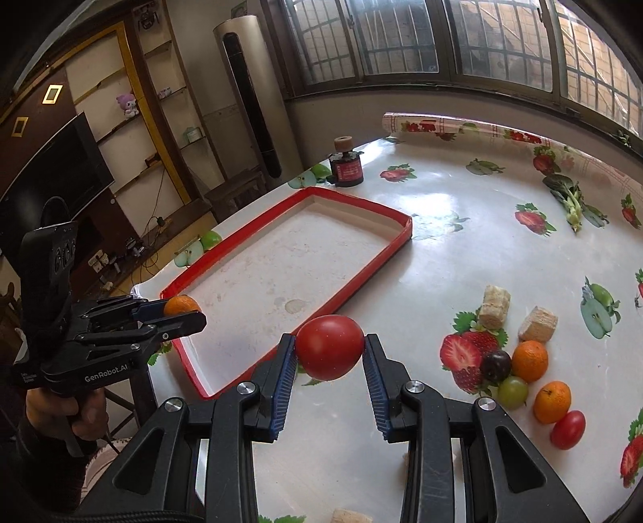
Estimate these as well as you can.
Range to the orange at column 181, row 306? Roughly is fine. 18 cm
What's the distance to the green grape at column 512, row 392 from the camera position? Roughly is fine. 13 cm
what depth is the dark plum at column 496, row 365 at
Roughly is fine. 15 cm
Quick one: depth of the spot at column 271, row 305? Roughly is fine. 27 cm
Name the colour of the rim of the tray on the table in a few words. Bright red
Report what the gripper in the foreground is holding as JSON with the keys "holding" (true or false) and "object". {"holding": true, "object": "round red tomato"}
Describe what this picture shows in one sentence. A black gripper holds a round red tomato over a table with a fruit-print covering, a red-rimmed white tray, a small dark bottle and scattered small fruits, while a hand holds another black gripper device at the left.
